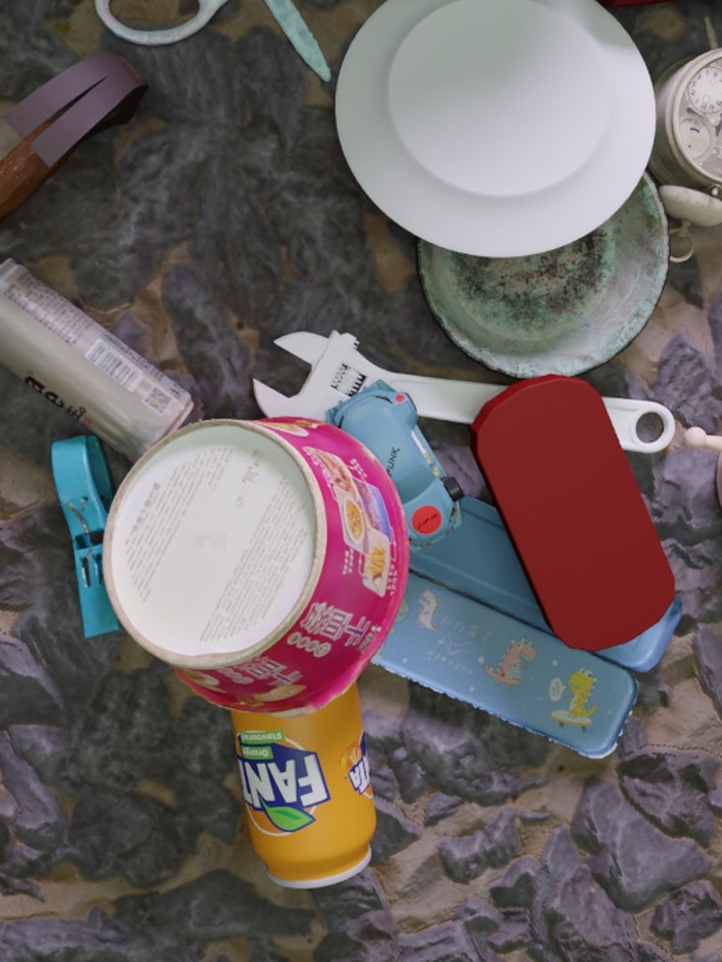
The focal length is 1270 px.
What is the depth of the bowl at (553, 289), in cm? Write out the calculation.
Edge pixels: (425, 299), (668, 225)
Actual size ~ 15.7 cm
Apparent size = sqrt((668 - 425)**2 + (299 - 225)**2) = 254 px
Depth = focal length * actual size / apparent size = 1270 * 15.7 / 254 = 78.5 cm
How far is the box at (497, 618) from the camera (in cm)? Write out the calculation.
Edge pixels: (412, 549), (654, 669)
Actual size ~ 17.5 cm
Apparent size = sqrt((654 - 412)**2 + (669 - 549)**2) = 270 px
Depth = focal length * actual size / apparent size = 1270 * 17.5 / 270 = 82.3 cm
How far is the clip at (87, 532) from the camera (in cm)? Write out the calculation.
Edge pixels: (75, 436), (114, 632)
Actual size ~ 12.1 cm
Apparent size = sqrt((114 - 75)**2 + (632 - 436)**2) = 200 px
Depth = focal length * actual size / apparent size = 1270 * 12.1 / 200 = 76.8 cm
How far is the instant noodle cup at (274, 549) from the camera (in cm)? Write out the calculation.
Edge pixels: (102, 566), (408, 566)
Actual size ~ 17.3 cm
Apparent size = 408 - 102 = 306 px
Depth = focal length * actual size / apparent size = 1270 * 17.3 / 306 = 71.8 cm
